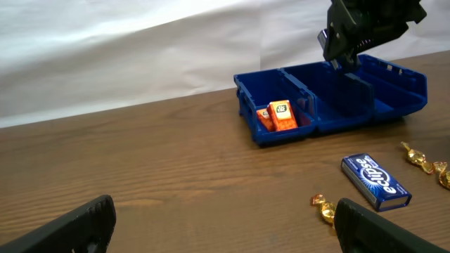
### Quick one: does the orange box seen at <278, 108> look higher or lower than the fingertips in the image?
higher

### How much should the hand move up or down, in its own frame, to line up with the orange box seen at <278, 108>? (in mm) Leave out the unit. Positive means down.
+75

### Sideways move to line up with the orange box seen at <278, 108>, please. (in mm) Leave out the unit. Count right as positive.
+82

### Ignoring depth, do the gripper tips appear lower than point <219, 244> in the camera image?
no

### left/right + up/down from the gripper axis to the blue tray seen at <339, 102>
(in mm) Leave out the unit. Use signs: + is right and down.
(+211, +81)

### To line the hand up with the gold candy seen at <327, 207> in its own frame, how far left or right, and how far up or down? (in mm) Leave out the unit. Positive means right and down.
(+118, +131)

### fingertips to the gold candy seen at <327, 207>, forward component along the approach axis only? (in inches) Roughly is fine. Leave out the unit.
5

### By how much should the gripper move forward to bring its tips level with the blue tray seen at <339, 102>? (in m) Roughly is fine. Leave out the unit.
0.36

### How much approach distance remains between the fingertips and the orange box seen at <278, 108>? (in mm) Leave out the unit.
306

